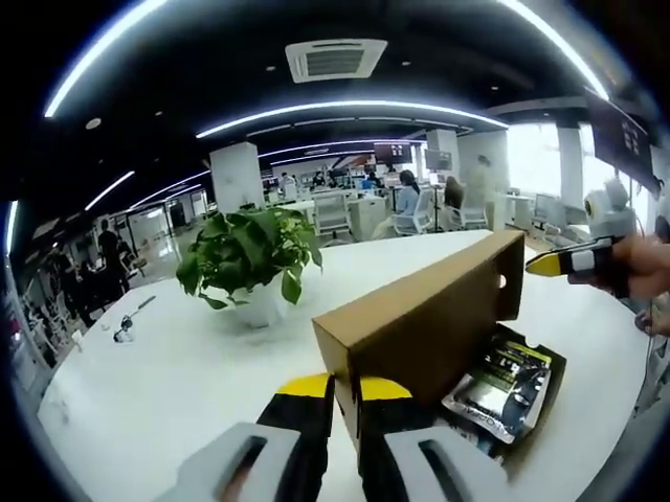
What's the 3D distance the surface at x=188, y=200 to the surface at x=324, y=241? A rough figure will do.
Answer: approximately 4.1 meters
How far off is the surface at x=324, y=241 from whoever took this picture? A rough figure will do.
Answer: approximately 3.3 meters
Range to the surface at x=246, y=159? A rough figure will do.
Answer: approximately 4.5 meters
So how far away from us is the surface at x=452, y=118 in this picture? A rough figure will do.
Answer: approximately 3.8 meters
